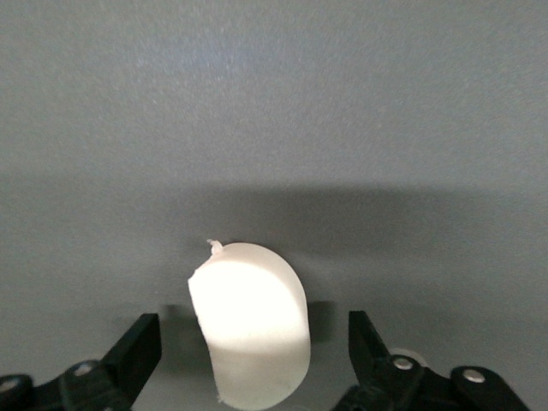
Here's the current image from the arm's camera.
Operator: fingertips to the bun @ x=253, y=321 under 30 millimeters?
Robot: Nope.
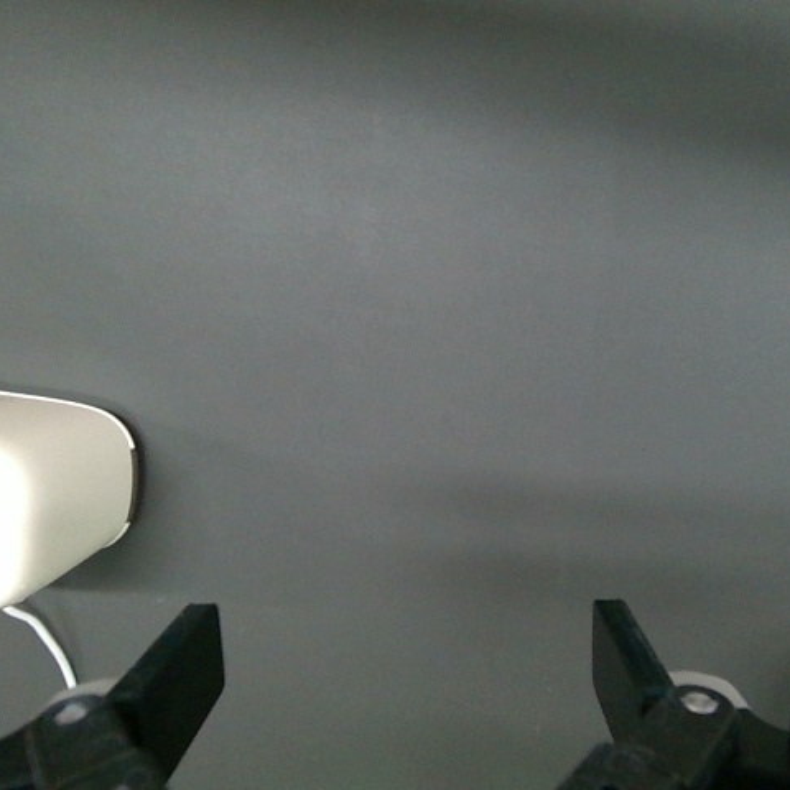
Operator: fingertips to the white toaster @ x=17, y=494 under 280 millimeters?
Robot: Nope.
